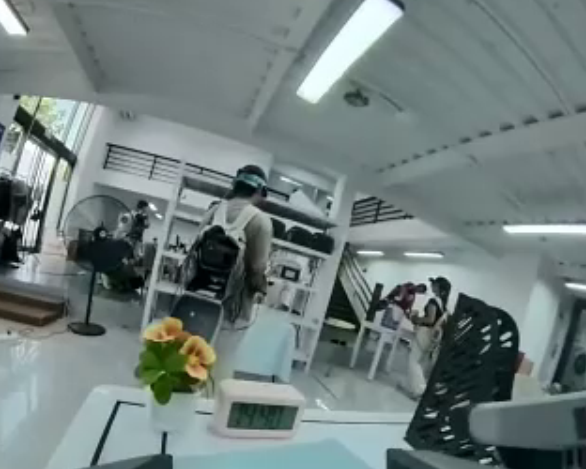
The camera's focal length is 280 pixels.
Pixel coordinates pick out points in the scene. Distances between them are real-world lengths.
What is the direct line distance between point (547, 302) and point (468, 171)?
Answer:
Somewhere around 3.40m.
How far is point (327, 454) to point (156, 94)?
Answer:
Looks like 4.00m.
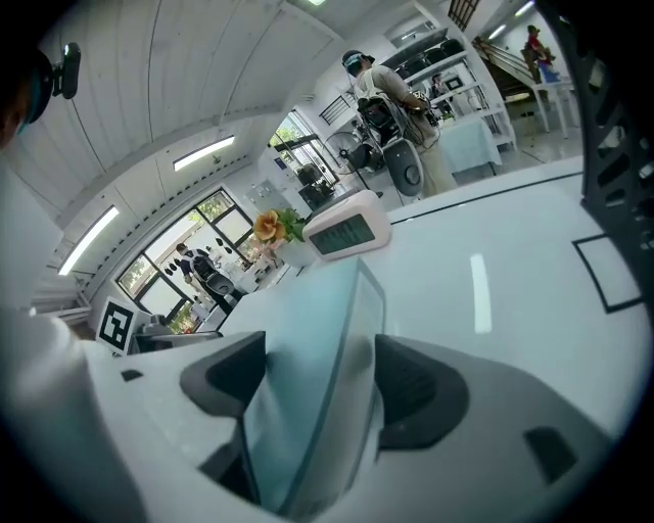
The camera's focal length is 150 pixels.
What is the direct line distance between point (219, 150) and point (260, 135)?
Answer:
Somewhere around 1.19m.
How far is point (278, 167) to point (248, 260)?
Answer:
Looks like 3.24m.
